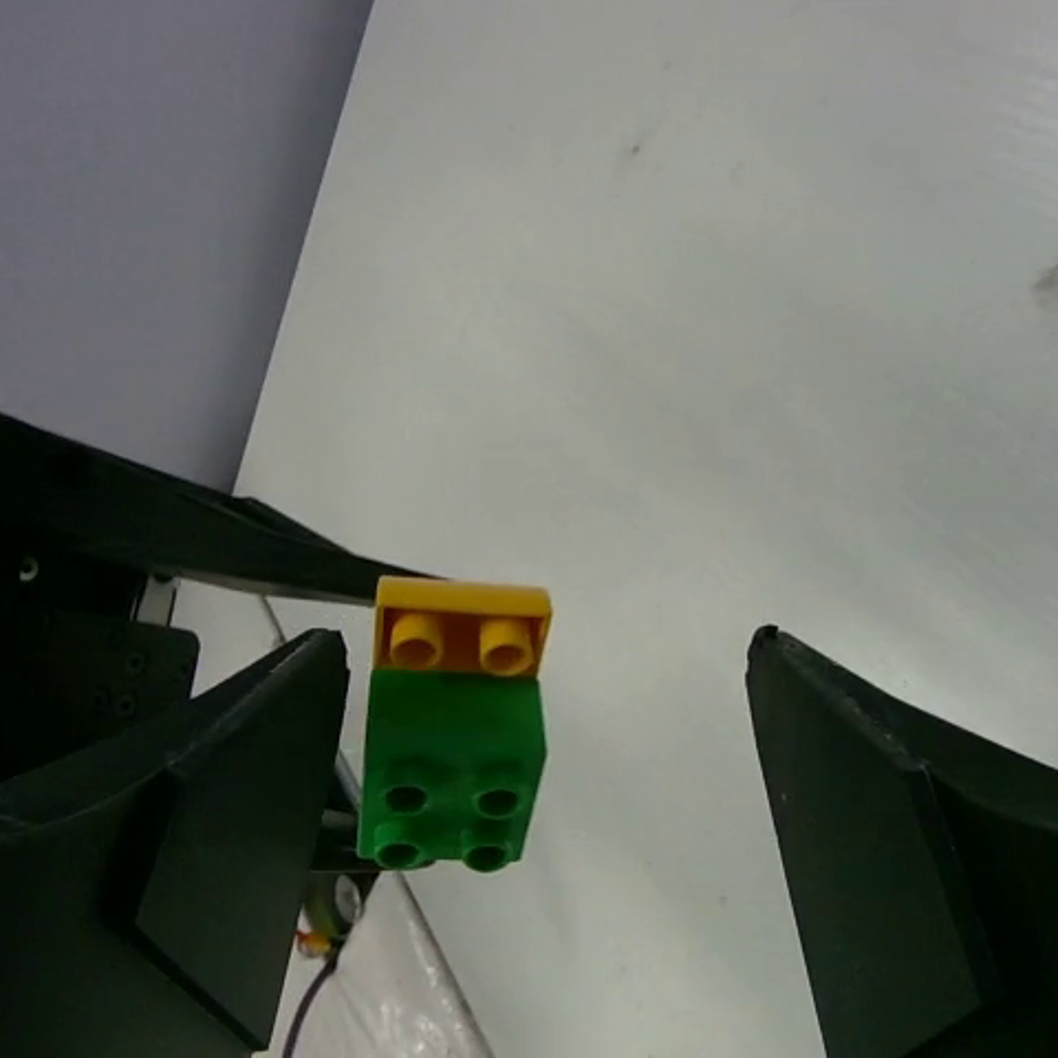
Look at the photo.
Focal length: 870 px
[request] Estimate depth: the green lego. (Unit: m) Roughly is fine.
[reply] 0.15
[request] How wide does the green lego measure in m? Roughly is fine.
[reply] 0.03
